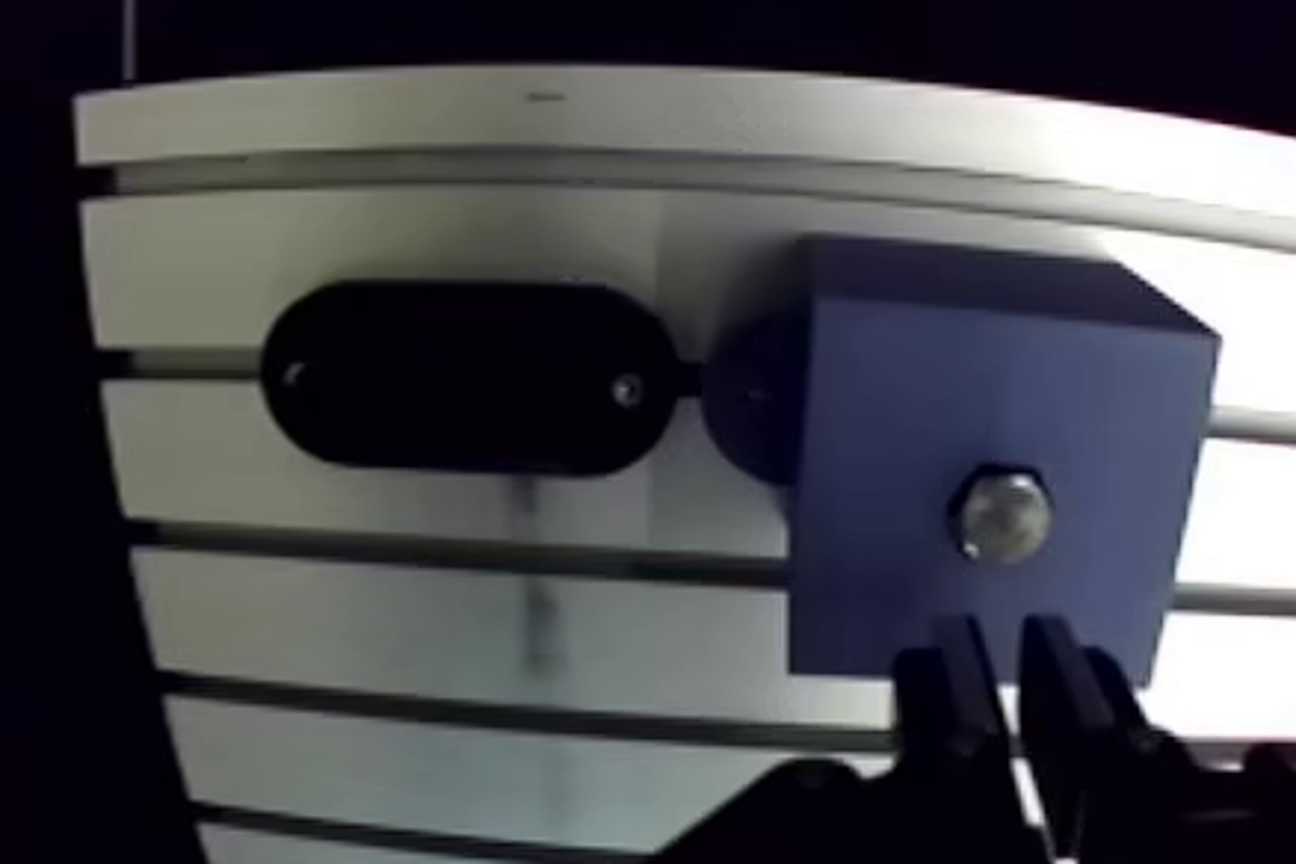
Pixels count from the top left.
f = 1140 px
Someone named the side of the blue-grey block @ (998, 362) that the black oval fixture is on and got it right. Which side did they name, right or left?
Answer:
left
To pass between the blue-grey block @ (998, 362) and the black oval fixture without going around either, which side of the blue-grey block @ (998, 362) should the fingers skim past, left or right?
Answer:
left
